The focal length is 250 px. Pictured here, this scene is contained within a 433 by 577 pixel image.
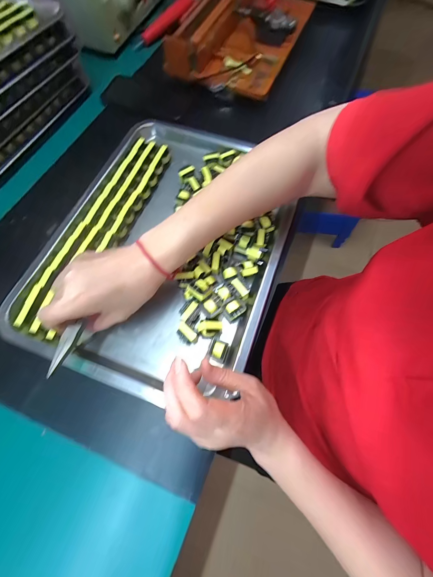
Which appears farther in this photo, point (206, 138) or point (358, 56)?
point (358, 56)

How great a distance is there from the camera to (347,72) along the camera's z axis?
2.162 feet

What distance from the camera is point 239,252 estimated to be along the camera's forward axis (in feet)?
1.11

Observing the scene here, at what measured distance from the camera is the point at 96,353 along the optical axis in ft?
0.95

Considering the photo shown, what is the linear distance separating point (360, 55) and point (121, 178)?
706 millimetres

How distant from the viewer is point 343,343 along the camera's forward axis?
293 mm

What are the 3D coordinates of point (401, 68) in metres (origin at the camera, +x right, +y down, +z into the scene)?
(0.622, -0.742, 0.829)

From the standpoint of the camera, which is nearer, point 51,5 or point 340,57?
point 51,5

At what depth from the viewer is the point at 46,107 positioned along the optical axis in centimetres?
41.9

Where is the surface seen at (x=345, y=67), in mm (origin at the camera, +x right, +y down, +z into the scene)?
(332, -571, 634)

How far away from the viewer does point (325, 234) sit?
3.559ft

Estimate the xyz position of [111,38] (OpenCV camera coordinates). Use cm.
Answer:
(-20.1, -47.9, 47.2)

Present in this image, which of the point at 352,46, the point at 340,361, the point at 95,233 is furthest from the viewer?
the point at 352,46

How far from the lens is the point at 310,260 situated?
3.842 feet

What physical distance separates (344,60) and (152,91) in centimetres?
49.5

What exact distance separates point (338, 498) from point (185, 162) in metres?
0.48

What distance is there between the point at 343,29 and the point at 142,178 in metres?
0.55

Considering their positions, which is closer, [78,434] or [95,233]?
[78,434]

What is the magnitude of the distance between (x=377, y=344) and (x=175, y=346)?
0.22 metres

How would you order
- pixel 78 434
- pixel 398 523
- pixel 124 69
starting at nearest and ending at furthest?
pixel 398 523 < pixel 78 434 < pixel 124 69

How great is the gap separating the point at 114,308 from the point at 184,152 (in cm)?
29.9

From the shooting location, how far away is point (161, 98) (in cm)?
48.0

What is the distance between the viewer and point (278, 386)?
14.96 inches
